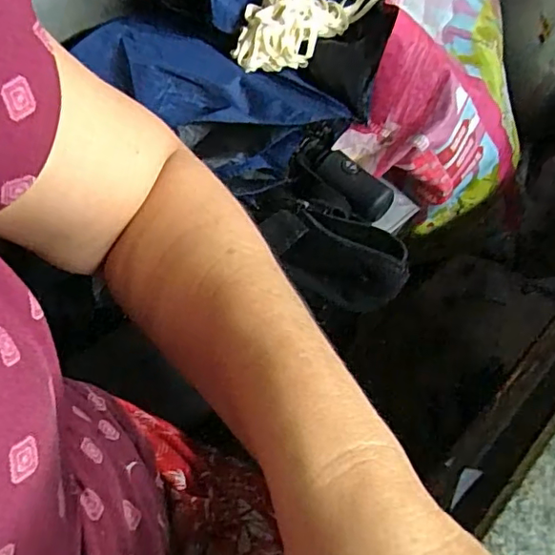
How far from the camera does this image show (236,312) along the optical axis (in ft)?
0.70

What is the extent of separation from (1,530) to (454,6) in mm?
554

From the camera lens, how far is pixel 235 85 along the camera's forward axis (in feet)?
1.41

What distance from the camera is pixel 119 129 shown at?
0.24m

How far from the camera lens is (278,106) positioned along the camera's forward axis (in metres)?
0.43

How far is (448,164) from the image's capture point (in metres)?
0.45

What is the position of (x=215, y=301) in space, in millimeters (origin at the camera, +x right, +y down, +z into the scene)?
(-24, 9, 219)

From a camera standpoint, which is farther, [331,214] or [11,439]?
[331,214]

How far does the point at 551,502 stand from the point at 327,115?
30.6cm

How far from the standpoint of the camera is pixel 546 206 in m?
1.26

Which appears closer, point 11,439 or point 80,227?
point 11,439

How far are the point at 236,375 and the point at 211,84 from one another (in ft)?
0.95

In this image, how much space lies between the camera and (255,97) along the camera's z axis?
0.43m

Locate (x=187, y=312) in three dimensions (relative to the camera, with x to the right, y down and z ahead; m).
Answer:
(-0.038, 0.015, 0.235)

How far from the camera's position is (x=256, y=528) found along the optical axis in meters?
0.42

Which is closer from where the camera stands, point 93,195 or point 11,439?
point 11,439

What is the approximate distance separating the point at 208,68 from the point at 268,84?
5.1 cm

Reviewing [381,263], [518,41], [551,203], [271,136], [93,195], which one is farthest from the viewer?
[551,203]

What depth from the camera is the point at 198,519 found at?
1.242 ft

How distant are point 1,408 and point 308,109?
32.3 cm

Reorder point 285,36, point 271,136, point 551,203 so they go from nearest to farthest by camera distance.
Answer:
1. point 271,136
2. point 285,36
3. point 551,203

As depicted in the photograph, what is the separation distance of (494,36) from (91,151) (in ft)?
1.49

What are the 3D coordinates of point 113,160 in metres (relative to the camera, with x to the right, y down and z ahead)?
(-0.070, -0.050, 0.236)
